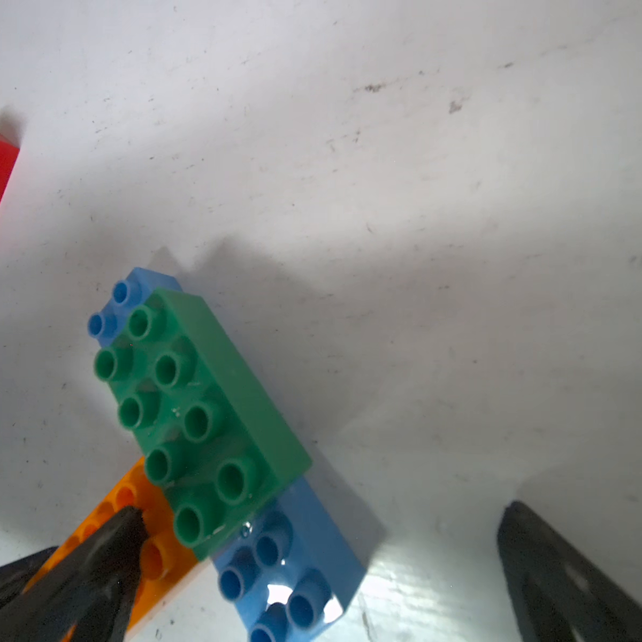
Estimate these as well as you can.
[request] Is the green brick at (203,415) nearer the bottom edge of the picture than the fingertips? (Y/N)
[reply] N
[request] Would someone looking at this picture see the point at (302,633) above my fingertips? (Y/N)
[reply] N
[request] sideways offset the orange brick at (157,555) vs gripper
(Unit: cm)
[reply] 4 centimetres to the left
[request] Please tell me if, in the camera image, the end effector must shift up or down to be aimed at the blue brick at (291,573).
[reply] down
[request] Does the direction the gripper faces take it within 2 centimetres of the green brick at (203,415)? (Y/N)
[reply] N
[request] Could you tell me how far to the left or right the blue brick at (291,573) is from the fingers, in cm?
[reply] 1 centimetre to the left
